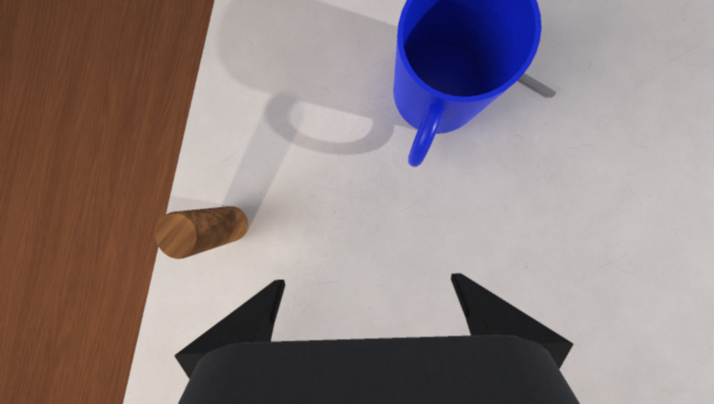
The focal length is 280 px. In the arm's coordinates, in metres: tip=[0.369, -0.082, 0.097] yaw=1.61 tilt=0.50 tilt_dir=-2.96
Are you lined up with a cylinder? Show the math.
Cylinder: pixel (199, 230)
Going straight down, the gripper lands at: (375, 240)
Error right in the image ≈ -0.119 m
Error up in the image ≈ 0.023 m
Image right, in the arm's axes = (cos(yaw), sin(yaw)) = (cos(1.61), sin(1.61)) = (-0.039, 0.999)
Image up, in the arm's axes = (-sin(yaw), cos(yaw)) = (-0.999, -0.039)
Move = error right × image right + error up × image up = -0.119 × (-0.039, 0.999) + 0.023 × (-0.999, -0.039) = (-0.018, -0.120) m
New position = tip + move = (0.369, -0.082) + (-0.018, -0.120) = (0.351, -0.202) m
Distance to move = √((-0.018)² + (-0.120)²) = 0.121 m
Lined up (within 0.02 m)? 0.121 ≥ 0.02, so no
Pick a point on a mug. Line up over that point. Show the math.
Mug: pixel (459, 61)
Going straight down, the gripper lands at: (375, 240)
Error right in the image ≈ 0.076 m
Error up in the image ≈ 0.151 m
Image right, in the arm's axes = (cos(yaw), sin(yaw)) = (cos(1.61), sin(1.61)) = (-0.039, 0.999)
Image up, in the arm's axes = (-sin(yaw), cos(yaw)) = (-0.999, -0.039)
Move = error right × image right + error up × image up = 0.076 × (-0.039, 0.999) + 0.151 × (-0.999, -0.039) = (-0.154, 0.070) m
New position = tip + move = (0.369, -0.082) + (-0.154, 0.070) = (0.215, -0.012) m
Distance to move = √((-0.154)² + 0.070²) = 0.169 m
Lined up to begin with (within 0.02 m)? 0.169 ≥ 0.02, so no
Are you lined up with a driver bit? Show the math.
Driver bit: pixel (538, 85)
Going straight down, the gripper lands at: (375, 240)
Error right in the image ≈ 0.138 m
Error up in the image ≈ 0.126 m
Image right, in the arm's axes = (cos(yaw), sin(yaw)) = (cos(1.61), sin(1.61)) = (-0.039, 0.999)
Image up, in the arm's axes = (-sin(yaw), cos(yaw)) = (-0.999, -0.039)
Move = error right × image right + error up × image up = 0.138 × (-0.039, 0.999) + 0.126 × (-0.999, -0.039) = (-0.131, 0.133) m
New position = tip + move = (0.369, -0.082) + (-0.131, 0.133) = (0.238, 0.051) m
Distance to move = √((-0.131)² + 0.133²) = 0.187 m
Lined up (within 0.02 m)? 0.187 ≥ 0.02, so no
